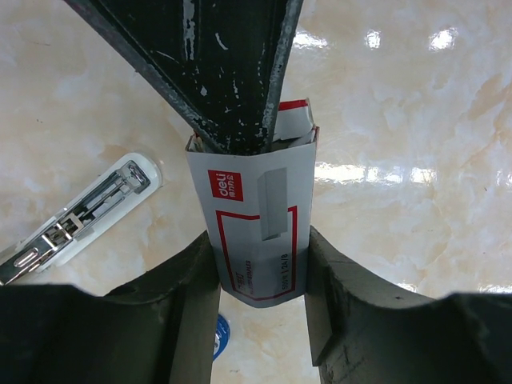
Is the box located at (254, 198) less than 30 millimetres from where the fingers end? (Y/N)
N
